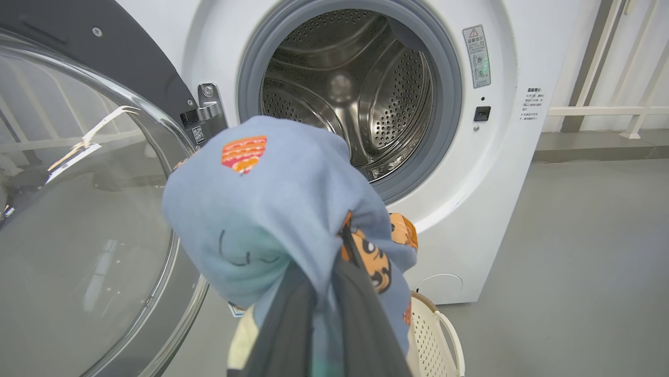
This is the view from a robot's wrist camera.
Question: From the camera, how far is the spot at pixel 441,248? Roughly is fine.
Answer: The camera is 491 mm from the spot at pixel 441,248.

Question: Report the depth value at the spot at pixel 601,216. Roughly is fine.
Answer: 848 mm, roughly.

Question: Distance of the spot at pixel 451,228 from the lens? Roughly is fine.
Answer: About 467 mm from the camera.

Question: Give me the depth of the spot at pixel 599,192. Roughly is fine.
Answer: It's 975 mm away.

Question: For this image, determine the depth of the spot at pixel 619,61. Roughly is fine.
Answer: That's 1105 mm.

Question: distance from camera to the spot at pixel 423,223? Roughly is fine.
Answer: Depth: 470 mm.

